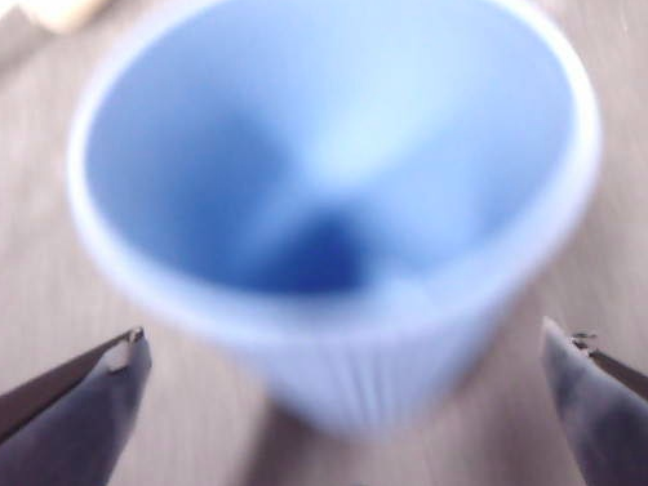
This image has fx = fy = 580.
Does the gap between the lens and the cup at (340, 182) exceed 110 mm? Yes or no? yes
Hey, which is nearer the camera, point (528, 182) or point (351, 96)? point (528, 182)
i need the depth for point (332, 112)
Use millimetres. 135 mm
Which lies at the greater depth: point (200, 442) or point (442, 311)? point (200, 442)
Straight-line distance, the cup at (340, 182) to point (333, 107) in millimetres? 22 mm
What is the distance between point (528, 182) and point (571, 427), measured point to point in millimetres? 56 mm
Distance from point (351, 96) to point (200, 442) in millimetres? 109 mm
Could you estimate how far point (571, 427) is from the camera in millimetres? 119 mm
